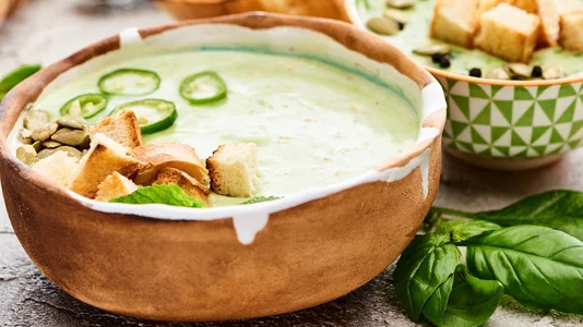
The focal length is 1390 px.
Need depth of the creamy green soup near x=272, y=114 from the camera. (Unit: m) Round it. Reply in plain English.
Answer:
Roughly 0.51 m.
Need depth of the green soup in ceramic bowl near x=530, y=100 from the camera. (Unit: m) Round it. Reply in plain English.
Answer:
Roughly 0.52 m.
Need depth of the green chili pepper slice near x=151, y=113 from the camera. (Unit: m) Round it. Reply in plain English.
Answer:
Roughly 0.51 m.
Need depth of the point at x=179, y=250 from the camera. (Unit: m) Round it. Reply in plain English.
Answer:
Roughly 0.44 m.
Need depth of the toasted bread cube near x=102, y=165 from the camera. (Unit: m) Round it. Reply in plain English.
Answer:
Roughly 0.46 m.
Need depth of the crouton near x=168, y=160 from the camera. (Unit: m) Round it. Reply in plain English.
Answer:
Roughly 0.47 m.
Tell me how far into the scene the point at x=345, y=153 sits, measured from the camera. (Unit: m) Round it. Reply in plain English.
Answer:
Close to 0.49 m.
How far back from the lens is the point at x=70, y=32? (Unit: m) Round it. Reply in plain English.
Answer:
The point at x=70, y=32 sits about 0.68 m away.
